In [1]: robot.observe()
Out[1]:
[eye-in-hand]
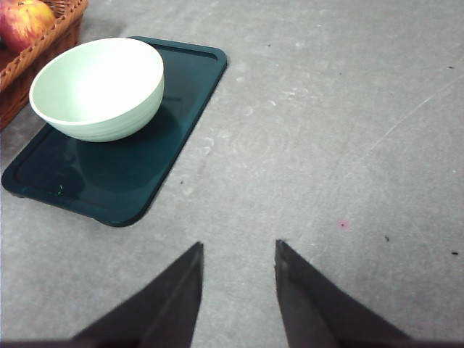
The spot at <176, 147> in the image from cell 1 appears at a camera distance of 14 in.
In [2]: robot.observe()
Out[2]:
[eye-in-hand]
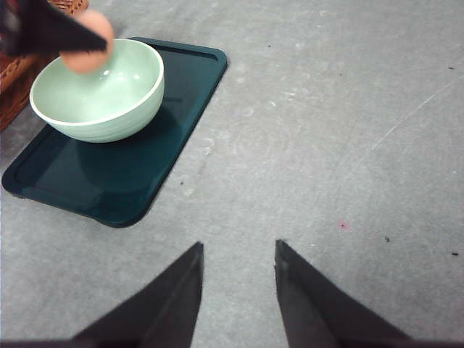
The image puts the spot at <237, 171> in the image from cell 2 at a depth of 13 in.
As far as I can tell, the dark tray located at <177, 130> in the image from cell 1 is 14 in from the camera.
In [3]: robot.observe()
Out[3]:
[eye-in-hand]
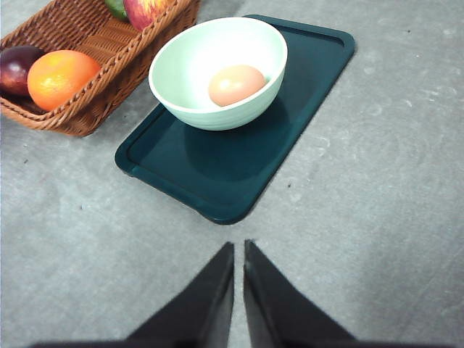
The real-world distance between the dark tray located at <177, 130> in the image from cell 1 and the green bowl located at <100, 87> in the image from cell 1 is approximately 4 in.
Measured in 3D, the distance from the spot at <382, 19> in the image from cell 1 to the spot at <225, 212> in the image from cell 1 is 14 in.
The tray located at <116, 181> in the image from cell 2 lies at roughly 13 in from the camera.
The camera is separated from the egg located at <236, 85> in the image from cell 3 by 12 in.
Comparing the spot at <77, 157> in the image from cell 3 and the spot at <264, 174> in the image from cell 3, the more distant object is the spot at <77, 157> in the image from cell 3.
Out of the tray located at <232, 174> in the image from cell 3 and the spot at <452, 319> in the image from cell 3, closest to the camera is the spot at <452, 319> in the image from cell 3.
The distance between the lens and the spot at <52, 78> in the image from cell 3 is 13 in.
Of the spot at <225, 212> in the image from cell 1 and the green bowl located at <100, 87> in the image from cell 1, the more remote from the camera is the green bowl located at <100, 87> in the image from cell 1.
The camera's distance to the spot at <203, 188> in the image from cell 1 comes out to 13 in.
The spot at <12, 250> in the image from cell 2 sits 12 in from the camera.
